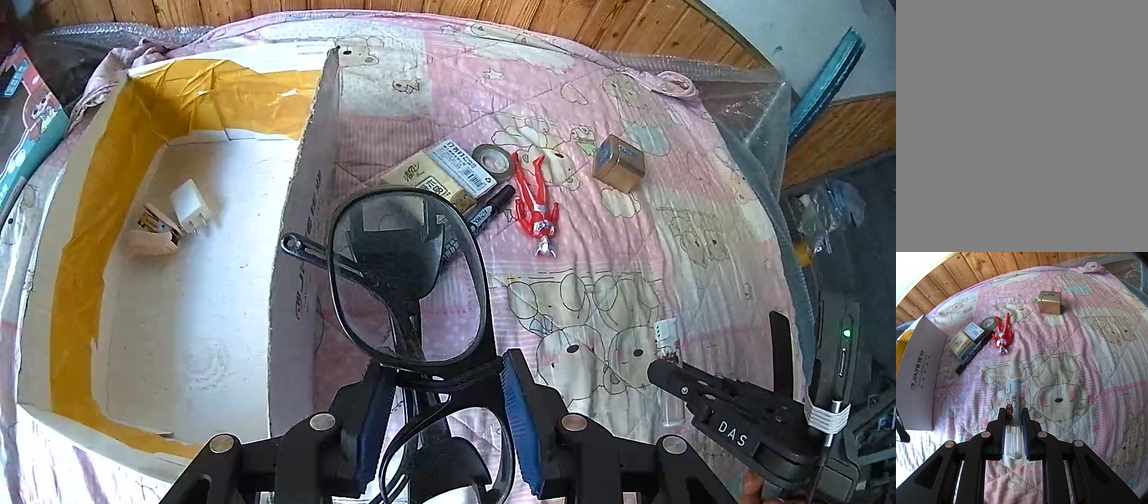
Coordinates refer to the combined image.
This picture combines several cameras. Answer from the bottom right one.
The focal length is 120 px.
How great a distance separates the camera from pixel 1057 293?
0.735 ft

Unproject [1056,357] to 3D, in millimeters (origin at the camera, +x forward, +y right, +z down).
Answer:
(221, 67, -39)

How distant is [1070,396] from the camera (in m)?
0.194

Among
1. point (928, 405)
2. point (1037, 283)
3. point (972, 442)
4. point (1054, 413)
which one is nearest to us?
point (972, 442)

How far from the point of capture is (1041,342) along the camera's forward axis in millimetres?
240

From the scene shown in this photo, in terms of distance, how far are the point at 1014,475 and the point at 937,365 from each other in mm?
338

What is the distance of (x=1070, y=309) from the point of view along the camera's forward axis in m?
0.255

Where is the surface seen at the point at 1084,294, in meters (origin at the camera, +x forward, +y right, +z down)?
(0.267, 0.200, -0.260)

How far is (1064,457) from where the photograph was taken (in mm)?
63

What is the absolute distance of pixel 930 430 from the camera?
221mm

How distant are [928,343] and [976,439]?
31.6 cm

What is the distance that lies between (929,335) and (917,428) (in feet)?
0.830

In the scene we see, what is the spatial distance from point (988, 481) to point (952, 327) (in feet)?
1.489

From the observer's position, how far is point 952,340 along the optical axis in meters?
0.274

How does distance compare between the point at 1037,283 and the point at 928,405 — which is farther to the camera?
the point at 1037,283

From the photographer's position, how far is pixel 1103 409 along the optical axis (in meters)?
0.173
